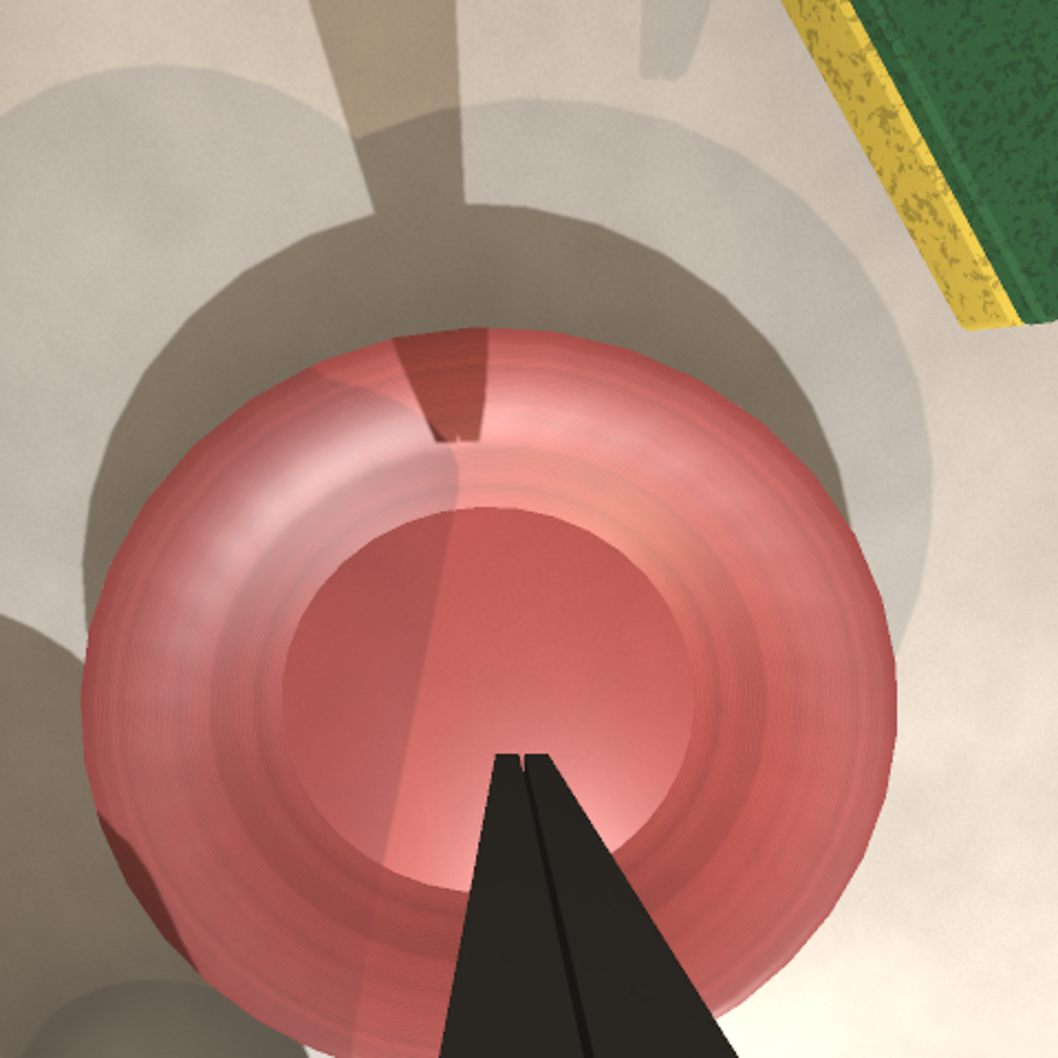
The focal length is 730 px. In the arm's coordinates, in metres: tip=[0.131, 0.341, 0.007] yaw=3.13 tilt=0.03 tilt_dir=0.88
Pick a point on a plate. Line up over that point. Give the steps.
Plate: pixel (459, 631)
Where the gripper would land: (504, 658)
Offset right in the picture ≈ -0.011 m
Offset up in the picture ≈ 0.006 m
Picture right, in the arm's axes = (cos(yaw), sin(yaw)) = (cos(3.13), sin(3.13)) = (-1.000, 0.012)
Picture up, in the arm's axes = (-sin(yaw), cos(yaw)) = (-0.012, -1.000)
Move = offset right × picture right + offset up × picture up = -0.011 × (-1.000, 0.012) + 0.006 × (-0.012, -1.000) = (0.011, -0.006) m
New position = tip + move = (0.131, 0.341) + (0.011, -0.006) = (0.142, 0.335) m
Length of the move = √(0.011² + (-0.006)²) = 0.013 m
Lined up before moving (within 0.02 m)? 0.013 < 0.02, so yes
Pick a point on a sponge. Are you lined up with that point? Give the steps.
Sponge: pixel (1012, 137)
Where the gripper would land: (504, 658)
Offset right in the picture ≈ 0.087 m
Offset up in the picture ≈ 0.107 m
Picture right, in the arm's axes = (cos(yaw), sin(yaw)) = (cos(3.13), sin(3.13)) = (-1.000, 0.012)
Picture up, in the arm's axes = (-sin(yaw), cos(yaw)) = (-0.012, -1.000)
Move = offset right × picture right + offset up × picture up = 0.087 × (-1.000, 0.012) + 0.107 × (-0.012, -1.000) = (-0.088, -0.106) m
New position = tip + move = (0.131, 0.341) + (-0.088, -0.106) = (0.043, 0.235) m
Length of the move = √((-0.088)² + (-0.106)²) = 0.138 m
Lined up (within 0.02 m)? 0.138 ≥ 0.02, so no
